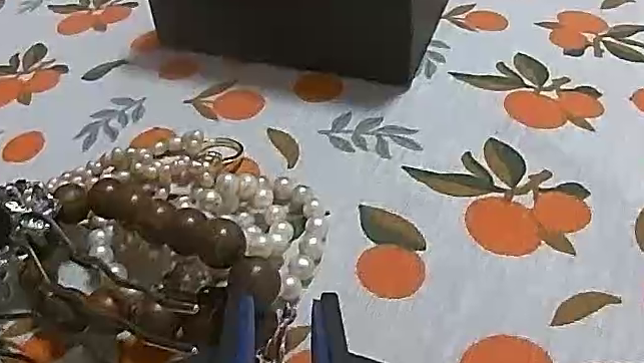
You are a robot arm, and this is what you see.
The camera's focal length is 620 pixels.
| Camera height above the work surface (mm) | 153 |
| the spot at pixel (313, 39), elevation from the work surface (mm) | 17 |
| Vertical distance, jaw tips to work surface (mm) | 40 |
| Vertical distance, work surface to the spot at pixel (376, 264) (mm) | 0 |
